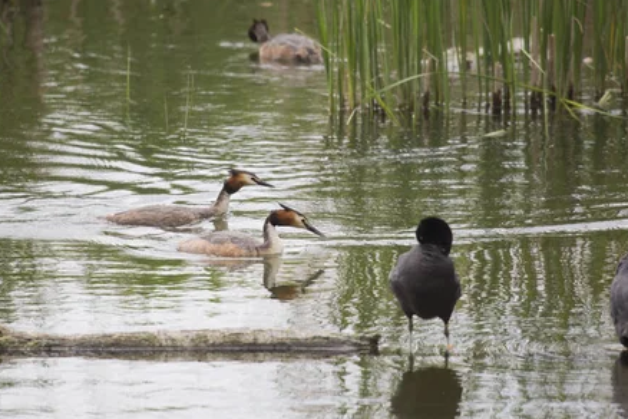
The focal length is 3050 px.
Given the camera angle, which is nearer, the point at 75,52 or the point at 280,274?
the point at 280,274

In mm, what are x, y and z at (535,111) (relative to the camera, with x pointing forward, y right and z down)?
(28324, 2059, -913)

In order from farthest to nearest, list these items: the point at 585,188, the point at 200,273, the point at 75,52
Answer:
the point at 75,52 → the point at 585,188 → the point at 200,273

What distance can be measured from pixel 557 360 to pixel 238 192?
10.1 metres

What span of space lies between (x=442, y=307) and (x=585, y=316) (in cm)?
162

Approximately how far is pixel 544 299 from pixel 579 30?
9.50 m

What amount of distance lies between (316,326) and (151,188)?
797cm

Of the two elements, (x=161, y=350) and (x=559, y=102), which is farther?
(x=559, y=102)

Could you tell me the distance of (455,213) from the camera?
70.8 ft

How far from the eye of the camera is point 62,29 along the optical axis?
40.2 meters

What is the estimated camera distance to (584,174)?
24.0 metres

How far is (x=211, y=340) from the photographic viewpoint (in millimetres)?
14611

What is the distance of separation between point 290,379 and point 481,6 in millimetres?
13280

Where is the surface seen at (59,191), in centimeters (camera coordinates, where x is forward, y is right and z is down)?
(2346, -196, -14)

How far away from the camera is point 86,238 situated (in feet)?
67.7

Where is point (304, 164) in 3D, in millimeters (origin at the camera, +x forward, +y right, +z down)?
(25281, -77, -375)

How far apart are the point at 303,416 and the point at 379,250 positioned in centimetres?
679

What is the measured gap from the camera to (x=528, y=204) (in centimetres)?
2206

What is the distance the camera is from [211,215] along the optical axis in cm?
2189

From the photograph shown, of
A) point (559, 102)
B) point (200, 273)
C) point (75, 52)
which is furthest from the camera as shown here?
point (75, 52)

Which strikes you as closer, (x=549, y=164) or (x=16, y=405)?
(x=16, y=405)

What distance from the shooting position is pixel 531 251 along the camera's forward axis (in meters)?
19.3

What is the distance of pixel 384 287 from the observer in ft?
57.8
